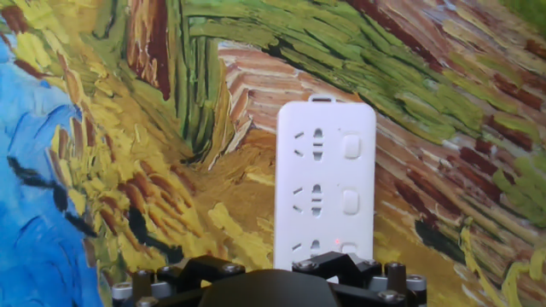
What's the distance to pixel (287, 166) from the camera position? Depth: 29.3cm.
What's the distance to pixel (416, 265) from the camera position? Depth: 32.6cm.
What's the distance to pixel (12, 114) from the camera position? Depth: 30.9cm.
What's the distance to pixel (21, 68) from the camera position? Depth: 30.9cm.
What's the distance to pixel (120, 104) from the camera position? Depth: 31.4cm.
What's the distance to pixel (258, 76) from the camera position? Depth: 31.9cm.
